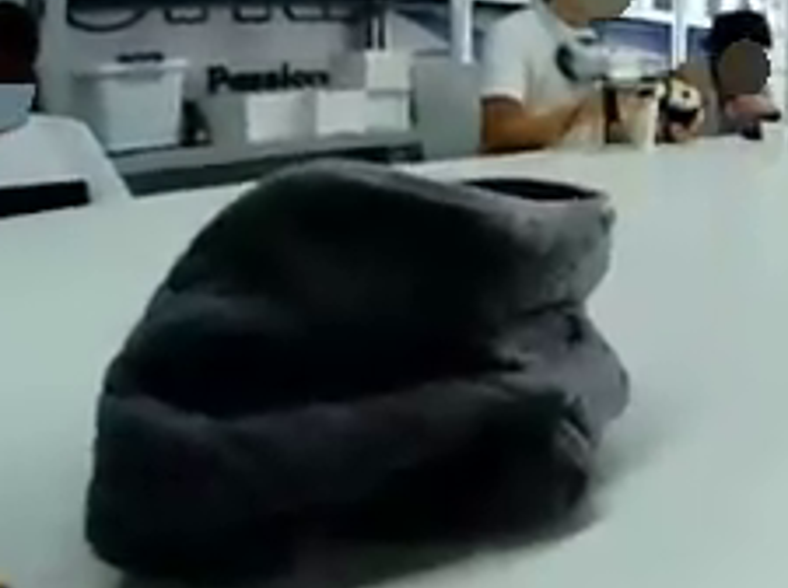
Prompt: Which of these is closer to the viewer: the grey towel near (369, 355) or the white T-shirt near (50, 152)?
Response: The grey towel.

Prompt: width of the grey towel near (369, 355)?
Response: 15.0 cm.

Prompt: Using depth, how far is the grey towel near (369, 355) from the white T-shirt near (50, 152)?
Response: 173.2 cm.

